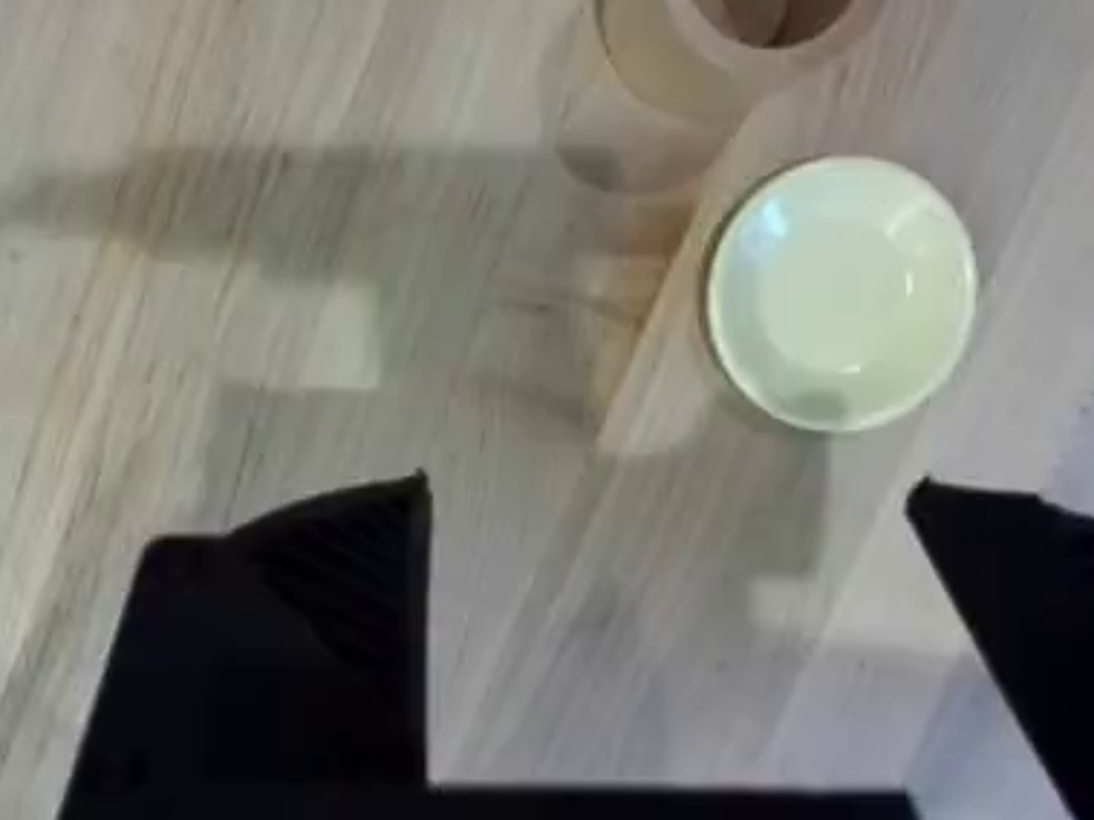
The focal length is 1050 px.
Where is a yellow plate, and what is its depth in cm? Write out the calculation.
Pixel: (841, 290)
Edge pixels: (702, 294), (977, 294)
Apparent span = 977 − 702 = 275 px
Physical span ≈ 8.1 cm
Distance = focal length × physical span / apparent span = 1050 × 8.1 / 275 = 30.9 cm
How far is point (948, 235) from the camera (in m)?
0.306
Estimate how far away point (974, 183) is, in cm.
31.5
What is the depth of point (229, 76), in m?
0.299
